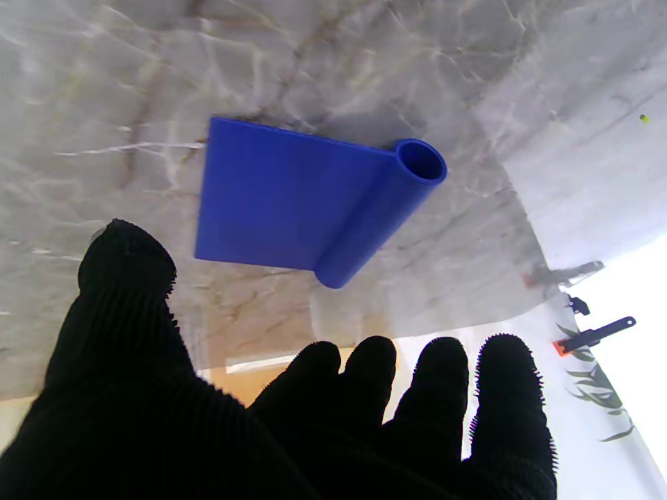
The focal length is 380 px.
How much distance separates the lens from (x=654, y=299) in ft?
1.834

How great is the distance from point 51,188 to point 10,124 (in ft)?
0.117

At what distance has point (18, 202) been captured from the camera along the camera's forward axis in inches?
6.23

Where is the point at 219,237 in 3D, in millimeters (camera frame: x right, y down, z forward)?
(-67, -7, 217)

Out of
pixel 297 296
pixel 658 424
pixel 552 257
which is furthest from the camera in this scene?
pixel 658 424

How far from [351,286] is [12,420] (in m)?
0.453

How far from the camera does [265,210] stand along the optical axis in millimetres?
204

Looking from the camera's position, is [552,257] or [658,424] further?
[658,424]

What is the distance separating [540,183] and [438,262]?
0.349 feet

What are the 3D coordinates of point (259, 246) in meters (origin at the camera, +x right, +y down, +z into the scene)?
(-0.047, -0.002, 0.236)

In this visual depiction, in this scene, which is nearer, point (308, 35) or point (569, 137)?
point (308, 35)

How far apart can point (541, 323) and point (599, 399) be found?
0.129 metres

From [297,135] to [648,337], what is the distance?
63.8 centimetres

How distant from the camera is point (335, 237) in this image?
0.243m

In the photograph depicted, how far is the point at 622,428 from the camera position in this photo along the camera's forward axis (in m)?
0.555

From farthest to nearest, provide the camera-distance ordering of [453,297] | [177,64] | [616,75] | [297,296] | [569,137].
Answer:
[453,297], [297,296], [569,137], [616,75], [177,64]

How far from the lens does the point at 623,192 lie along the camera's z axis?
0.920 feet

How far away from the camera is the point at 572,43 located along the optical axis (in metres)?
0.152

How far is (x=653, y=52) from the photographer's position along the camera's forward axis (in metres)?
0.165

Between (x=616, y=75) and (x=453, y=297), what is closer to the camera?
(x=616, y=75)

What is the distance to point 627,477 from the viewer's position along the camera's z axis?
524mm

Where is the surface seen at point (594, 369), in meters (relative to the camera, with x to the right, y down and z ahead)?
(0.396, 0.183, 0.595)

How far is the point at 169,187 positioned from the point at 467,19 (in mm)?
138
